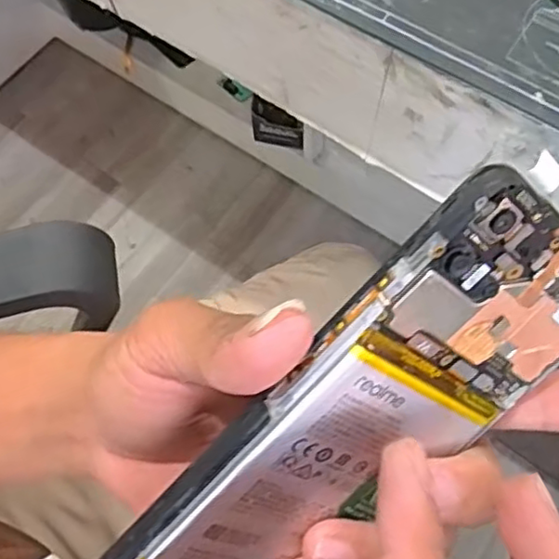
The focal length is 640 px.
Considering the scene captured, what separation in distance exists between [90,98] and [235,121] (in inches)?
12.53

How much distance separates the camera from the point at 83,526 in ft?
1.36

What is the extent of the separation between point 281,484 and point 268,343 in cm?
5.0

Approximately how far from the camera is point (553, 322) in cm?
17.1

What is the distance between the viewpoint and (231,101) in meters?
1.18

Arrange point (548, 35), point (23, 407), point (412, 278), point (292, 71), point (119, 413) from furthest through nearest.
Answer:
point (292, 71) > point (548, 35) > point (23, 407) > point (119, 413) > point (412, 278)

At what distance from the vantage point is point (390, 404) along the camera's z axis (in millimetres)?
168

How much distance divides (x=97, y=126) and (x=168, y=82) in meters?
0.17

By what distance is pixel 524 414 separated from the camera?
0.635ft

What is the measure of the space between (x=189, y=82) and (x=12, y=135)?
0.37 meters

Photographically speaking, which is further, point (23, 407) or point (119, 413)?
point (23, 407)

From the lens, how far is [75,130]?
4.152 feet

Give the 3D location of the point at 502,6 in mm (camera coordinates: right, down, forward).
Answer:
(129, -157, 356)

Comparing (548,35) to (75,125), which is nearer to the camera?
(548,35)

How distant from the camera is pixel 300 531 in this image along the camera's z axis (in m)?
0.19

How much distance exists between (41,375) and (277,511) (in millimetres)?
122

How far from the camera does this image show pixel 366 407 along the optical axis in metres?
0.17

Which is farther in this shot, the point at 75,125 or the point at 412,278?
the point at 75,125

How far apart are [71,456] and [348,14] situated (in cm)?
27.2

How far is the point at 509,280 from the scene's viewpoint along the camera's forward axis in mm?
157

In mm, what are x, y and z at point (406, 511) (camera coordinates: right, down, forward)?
(30, 54, 152)

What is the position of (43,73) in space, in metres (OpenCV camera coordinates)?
(-0.473, -0.414, 1.289)

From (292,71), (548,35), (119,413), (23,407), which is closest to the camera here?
(119,413)
